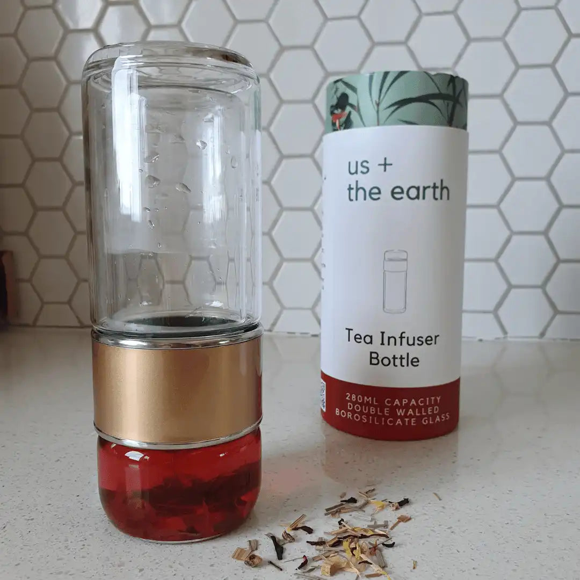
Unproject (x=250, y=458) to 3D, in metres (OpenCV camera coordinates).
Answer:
(-0.02, 0.10, 0.34)

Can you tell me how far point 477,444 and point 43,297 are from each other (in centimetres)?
73

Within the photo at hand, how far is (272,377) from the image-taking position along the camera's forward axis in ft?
2.25

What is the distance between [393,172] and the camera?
1.50 feet

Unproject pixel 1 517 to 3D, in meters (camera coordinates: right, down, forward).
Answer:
(-0.17, 0.13, 0.35)

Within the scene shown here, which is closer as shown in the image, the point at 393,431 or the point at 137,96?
the point at 137,96

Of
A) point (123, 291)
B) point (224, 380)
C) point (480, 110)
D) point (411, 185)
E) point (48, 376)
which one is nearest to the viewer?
point (224, 380)

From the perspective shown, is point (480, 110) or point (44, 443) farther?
point (480, 110)

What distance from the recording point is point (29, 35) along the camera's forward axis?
92 centimetres

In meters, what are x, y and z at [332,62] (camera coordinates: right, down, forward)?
(0.06, -0.32, 0.85)

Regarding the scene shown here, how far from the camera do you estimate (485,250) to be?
854mm

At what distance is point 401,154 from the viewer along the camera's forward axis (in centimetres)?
46

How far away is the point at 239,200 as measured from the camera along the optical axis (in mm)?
403

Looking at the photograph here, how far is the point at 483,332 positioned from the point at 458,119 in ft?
1.53

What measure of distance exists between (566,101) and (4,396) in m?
0.79

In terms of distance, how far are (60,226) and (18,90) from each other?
22 cm

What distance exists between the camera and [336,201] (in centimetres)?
49

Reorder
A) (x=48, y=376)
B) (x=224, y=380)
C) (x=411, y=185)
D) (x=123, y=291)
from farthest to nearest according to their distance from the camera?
(x=48, y=376), (x=411, y=185), (x=123, y=291), (x=224, y=380)

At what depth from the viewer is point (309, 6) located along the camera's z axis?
33.0 inches

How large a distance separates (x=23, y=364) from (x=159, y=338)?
52cm

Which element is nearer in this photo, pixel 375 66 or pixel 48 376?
pixel 48 376

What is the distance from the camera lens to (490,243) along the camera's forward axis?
852 mm

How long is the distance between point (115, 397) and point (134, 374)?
0.06 ft
